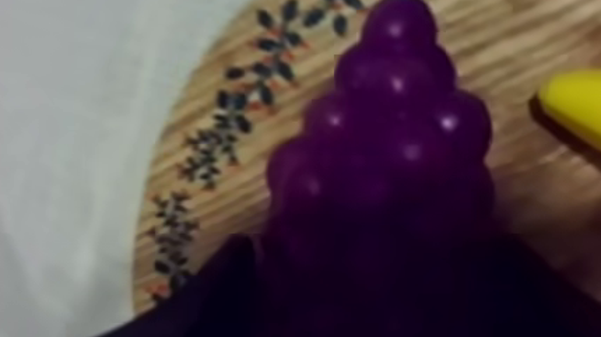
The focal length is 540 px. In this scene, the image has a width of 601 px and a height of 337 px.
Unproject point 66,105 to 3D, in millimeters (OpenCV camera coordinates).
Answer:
(-119, -30, 253)

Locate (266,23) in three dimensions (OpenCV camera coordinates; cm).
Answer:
(-1.4, -5.6, 20.4)

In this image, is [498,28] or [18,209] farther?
[18,209]

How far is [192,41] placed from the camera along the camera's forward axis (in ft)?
0.753

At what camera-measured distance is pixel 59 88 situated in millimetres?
255

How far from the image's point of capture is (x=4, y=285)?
26.7 cm

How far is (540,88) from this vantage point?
0.169 m

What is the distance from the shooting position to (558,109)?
162 mm

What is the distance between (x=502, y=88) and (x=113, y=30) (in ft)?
0.586

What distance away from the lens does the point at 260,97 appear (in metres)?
0.206

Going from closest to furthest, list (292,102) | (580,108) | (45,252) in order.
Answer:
(580,108), (292,102), (45,252)

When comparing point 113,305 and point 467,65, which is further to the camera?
point 113,305

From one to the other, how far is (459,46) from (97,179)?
172 millimetres

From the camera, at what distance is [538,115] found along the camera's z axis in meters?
0.180

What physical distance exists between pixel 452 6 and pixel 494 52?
0.023 metres

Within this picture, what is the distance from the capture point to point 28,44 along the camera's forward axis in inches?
10.45

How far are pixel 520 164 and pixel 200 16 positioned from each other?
0.147 m

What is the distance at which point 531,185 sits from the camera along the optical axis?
181 mm

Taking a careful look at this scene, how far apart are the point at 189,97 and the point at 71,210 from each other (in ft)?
0.301

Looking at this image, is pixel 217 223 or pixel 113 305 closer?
pixel 217 223

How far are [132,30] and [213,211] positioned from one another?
0.098 meters

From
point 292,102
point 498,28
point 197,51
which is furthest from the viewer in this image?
point 197,51

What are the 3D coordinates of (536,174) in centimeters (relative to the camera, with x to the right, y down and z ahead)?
(8.4, 0.3, 18.0)
